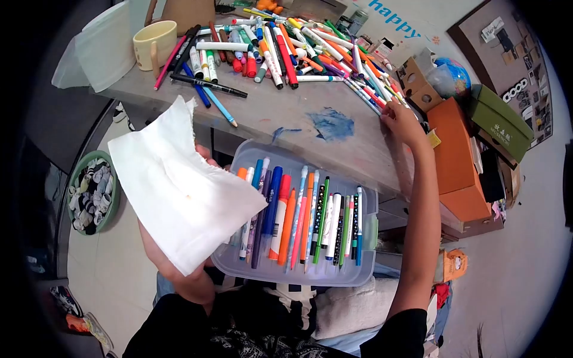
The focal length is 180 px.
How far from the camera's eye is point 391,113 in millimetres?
384

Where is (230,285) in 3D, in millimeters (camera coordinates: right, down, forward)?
(-178, 260, 406)

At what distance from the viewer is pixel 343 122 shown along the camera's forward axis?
33.0cm

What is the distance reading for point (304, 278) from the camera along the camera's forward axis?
27.2 centimetres

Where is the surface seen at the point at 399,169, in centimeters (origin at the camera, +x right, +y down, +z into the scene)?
(23.5, -3.8, 37.7)

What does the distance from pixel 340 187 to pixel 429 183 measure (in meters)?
0.180

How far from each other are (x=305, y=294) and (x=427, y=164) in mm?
444

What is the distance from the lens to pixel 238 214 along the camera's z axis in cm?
18.3

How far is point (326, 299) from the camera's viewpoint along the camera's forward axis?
505 millimetres

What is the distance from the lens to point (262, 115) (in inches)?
10.52

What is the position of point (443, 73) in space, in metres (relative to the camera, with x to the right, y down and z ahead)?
(0.488, -0.378, 0.380)

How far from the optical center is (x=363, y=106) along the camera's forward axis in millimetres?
378

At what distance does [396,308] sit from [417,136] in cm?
32.2

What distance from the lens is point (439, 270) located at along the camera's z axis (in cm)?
79.9

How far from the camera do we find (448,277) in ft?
2.462

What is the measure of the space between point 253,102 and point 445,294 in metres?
1.477

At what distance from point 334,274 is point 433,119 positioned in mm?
605

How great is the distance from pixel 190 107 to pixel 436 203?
0.398 m
